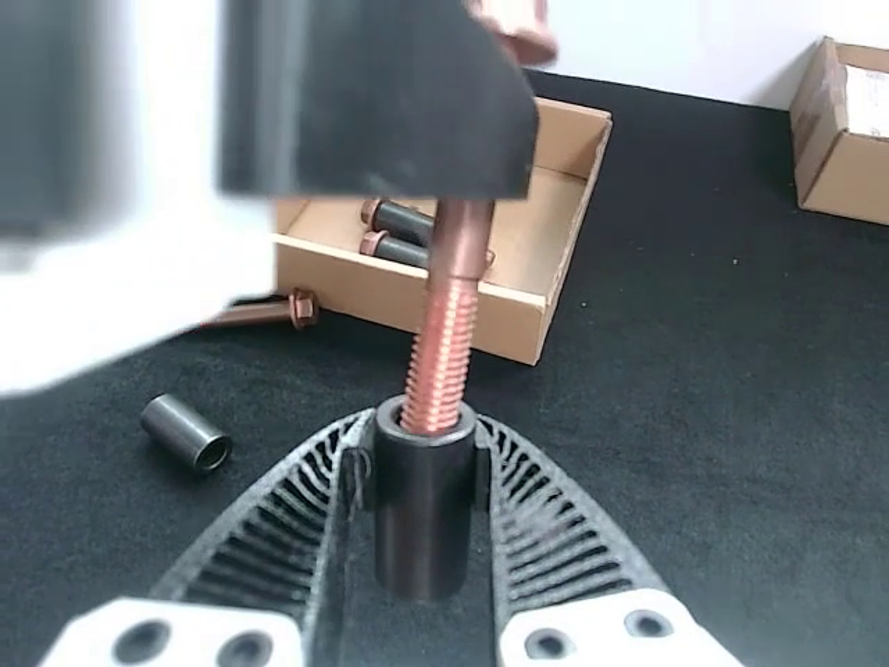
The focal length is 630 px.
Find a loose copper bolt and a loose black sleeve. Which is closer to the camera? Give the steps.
Loose copper bolt: at (271, 313), depth ~ 30.1 cm
Loose black sleeve: at (185, 432), depth ~ 24.8 cm
Depths: 24.8 < 30.1
Closer to the camera: loose black sleeve
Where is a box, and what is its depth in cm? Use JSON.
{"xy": [535, 271], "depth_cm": 33.0}
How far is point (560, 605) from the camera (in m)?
0.082
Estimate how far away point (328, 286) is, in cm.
30.1
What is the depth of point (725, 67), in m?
0.423
